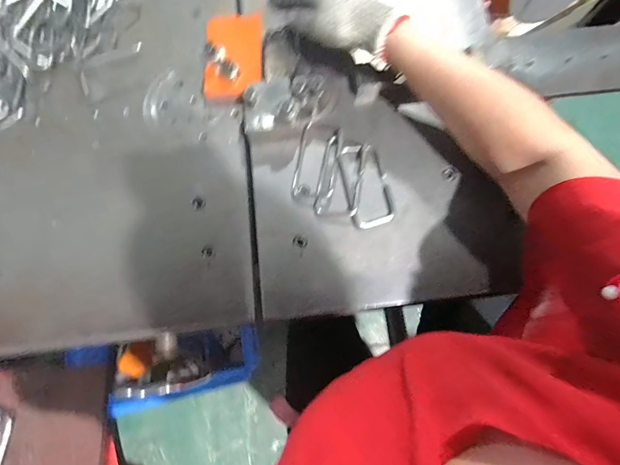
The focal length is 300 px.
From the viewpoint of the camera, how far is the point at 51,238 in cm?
37.3

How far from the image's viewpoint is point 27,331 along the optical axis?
0.350 metres

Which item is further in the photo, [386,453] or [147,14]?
[147,14]

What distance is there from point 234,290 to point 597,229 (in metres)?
0.332

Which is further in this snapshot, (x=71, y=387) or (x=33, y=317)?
(x=71, y=387)

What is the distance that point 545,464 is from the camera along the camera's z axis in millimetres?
186

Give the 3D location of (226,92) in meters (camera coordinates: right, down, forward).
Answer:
(-0.113, -0.189, 0.412)

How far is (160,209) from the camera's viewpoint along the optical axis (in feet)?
1.223

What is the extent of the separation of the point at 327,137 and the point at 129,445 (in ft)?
4.156

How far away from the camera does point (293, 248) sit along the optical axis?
358 mm

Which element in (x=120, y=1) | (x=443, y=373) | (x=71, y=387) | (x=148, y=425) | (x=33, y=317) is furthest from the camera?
(x=148, y=425)

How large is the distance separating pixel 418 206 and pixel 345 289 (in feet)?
0.427

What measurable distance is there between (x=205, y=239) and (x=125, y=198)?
0.384 ft

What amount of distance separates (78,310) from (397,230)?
38.2cm

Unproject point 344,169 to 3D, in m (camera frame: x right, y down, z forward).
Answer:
(0.043, -0.078, 0.376)

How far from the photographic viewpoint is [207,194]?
1.239 ft

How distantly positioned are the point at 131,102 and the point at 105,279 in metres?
0.239

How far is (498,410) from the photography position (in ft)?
0.707

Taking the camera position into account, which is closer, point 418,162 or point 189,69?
point 418,162

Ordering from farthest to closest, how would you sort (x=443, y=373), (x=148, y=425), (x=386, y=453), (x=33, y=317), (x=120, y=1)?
(x=148, y=425) → (x=120, y=1) → (x=33, y=317) → (x=443, y=373) → (x=386, y=453)

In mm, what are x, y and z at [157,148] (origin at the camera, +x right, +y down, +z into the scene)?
(-198, -109, 395)

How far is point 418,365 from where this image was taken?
0.937ft

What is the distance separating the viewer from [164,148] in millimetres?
396
